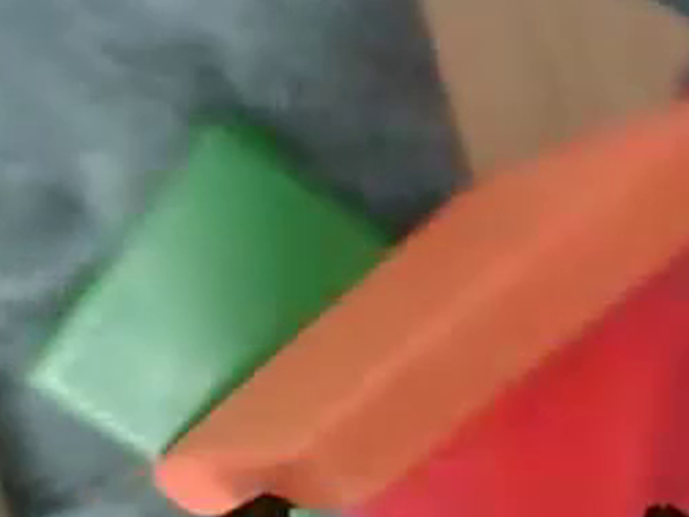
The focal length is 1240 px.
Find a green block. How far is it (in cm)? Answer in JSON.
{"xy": [187, 294], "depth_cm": 13.0}
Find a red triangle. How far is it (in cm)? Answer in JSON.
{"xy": [638, 430], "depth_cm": 13.3}
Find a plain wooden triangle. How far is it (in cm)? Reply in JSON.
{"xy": [542, 28], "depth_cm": 12.0}
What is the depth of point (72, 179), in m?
0.133
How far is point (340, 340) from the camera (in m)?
0.122
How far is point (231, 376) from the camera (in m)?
0.133
